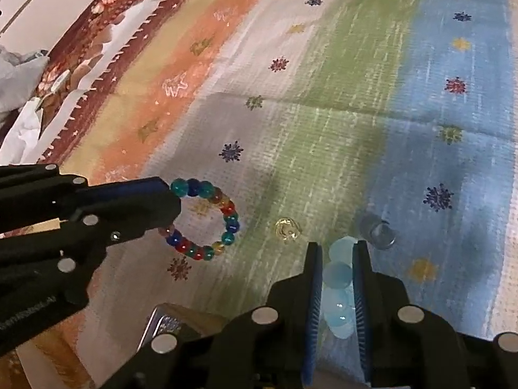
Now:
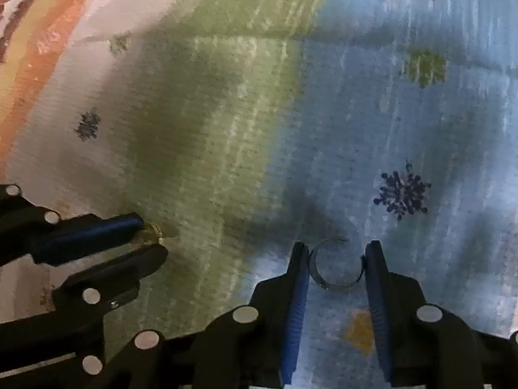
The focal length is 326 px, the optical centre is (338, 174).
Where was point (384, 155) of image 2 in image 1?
[429, 179]
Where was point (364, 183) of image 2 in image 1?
[419, 193]
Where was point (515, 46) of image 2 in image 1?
[502, 121]
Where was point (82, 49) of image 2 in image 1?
[217, 100]
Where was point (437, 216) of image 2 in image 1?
[457, 210]
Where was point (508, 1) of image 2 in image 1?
[500, 93]
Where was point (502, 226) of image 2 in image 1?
[493, 216]
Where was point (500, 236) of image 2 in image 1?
[492, 221]
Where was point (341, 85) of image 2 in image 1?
[405, 143]
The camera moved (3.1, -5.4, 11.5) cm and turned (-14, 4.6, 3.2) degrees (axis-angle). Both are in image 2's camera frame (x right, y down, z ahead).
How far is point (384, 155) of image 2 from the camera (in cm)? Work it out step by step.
In image 1: (429, 179)
Lens distortion: small
Corrected for the turn = (429, 179) rotated by (14, -4.6, -3.2) degrees = (401, 94)
Disparity in y = 94 - 155 = -61 px
Pixels from centre = 94 - 174 = -80 px
Depth = (focal length * move down - pixels from centre * move ahead) / disparity = (326 * (-5.4) - (-80) * 11.5) / (-61) = (-1760.4 - (-920)) / (-61) = -840.4 / (-61) = 13.8 cm
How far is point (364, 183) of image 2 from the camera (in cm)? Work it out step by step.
In image 1: (419, 193)
Lens distortion: small
Corrected for the turn = (419, 193) rotated by (14, -4.6, -3.2) degrees = (391, 109)
Disparity in y = 109 - 183 = -74 px
Pixels from centre = 109 - 174 = -65 px
Depth = (focal length * move down - pixels from centre * move ahead) / disparity = (326 * (-5.4) - (-65) * 11.5) / (-74) = (-1760.4 - (-747.5)) / (-74) = -1012.9 / (-74) = 13.7 cm
